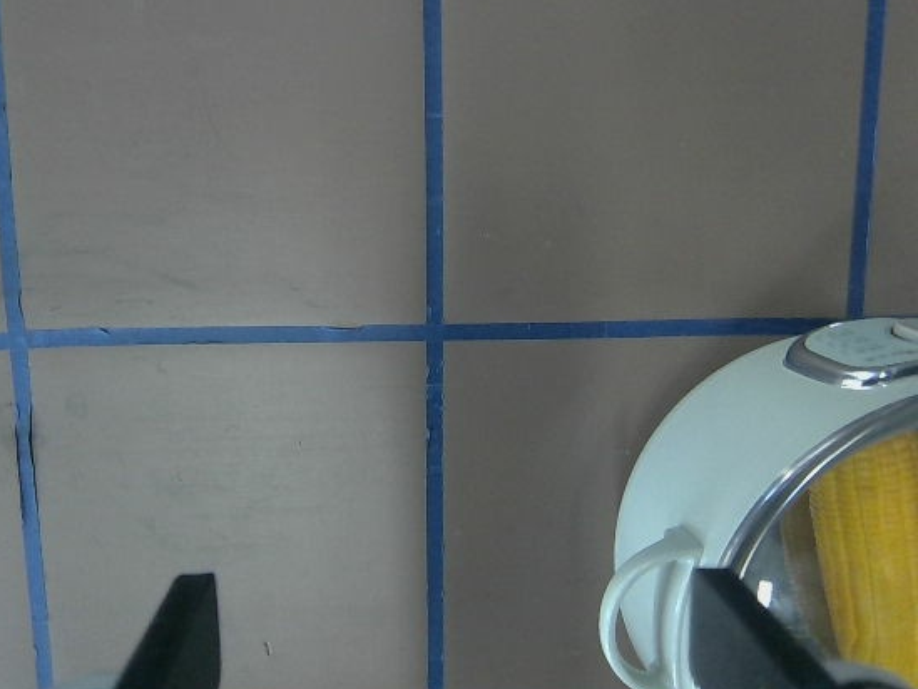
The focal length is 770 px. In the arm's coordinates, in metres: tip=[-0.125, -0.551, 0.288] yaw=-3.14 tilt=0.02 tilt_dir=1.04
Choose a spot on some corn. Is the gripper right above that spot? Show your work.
Corn: at (863, 504)
Spot straight below the gripper: (415, 347)
Gap right in the picture ≈ 0.206 m
Gap up in the picture ≈ -0.059 m
Picture right, in the arm's axes = (cos(yaw), sin(yaw)) = (cos(-3.14), sin(-3.14)) = (-1.000, -0.002)
Picture up, in the arm's axes = (-sin(yaw), cos(yaw)) = (0.002, -1.000)
Move = gap right × picture right + gap up × picture up = 0.206 × (-1.000, -0.002) + (-0.059) × (0.002, -1.000) = (-0.206, 0.059) m
Goal = tip + move = (-0.125, -0.551) + (-0.206, 0.059) = (-0.331, -0.492) m
Distance to move = √((-0.206)² + 0.059²) = 0.214 m
Lined up (within 0.02 m)? 0.214 ≥ 0.02, so no
